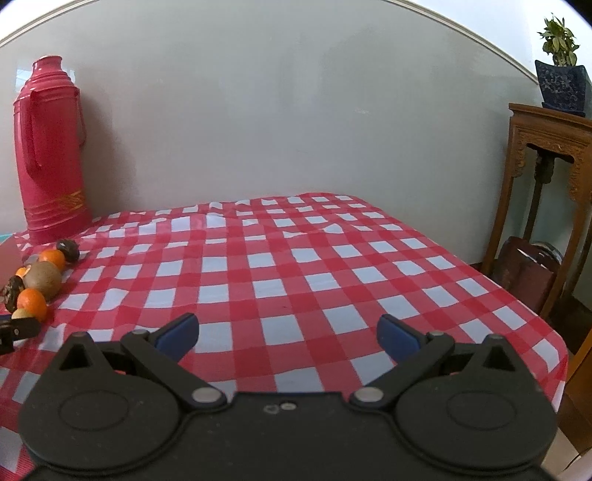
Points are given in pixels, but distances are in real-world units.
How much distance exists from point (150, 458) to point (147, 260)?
1.094 ft

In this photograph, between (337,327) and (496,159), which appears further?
(496,159)

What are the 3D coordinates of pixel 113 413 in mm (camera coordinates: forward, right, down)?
(43, -38, 35)

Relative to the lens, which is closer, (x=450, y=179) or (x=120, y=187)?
(x=120, y=187)

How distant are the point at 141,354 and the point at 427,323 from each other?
0.750ft

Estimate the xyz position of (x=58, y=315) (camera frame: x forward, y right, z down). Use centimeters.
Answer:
(21.1, -24.3, 6.8)

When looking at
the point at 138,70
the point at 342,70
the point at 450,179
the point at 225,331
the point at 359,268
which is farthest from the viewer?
the point at 450,179

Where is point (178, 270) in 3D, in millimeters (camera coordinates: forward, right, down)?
(309, -130, 23)

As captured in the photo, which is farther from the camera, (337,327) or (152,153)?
(152,153)

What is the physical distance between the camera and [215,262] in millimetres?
326

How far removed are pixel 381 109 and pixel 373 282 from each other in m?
0.490

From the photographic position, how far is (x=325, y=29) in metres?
0.466

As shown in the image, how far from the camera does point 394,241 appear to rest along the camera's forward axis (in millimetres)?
384

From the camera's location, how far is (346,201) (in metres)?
0.566

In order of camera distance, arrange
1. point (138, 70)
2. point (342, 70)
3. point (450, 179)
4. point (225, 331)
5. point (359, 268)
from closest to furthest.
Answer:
point (225, 331) → point (359, 268) → point (138, 70) → point (342, 70) → point (450, 179)

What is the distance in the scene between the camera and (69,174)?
0.374 metres

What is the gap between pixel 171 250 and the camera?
1.162 ft

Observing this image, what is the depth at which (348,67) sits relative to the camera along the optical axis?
51.7cm

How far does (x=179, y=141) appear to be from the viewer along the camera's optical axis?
508 millimetres

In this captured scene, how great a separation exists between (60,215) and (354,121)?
646mm

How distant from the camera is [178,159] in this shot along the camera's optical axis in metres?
0.522

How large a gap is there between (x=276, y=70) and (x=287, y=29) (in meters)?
0.109

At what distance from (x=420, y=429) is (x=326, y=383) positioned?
0.139m
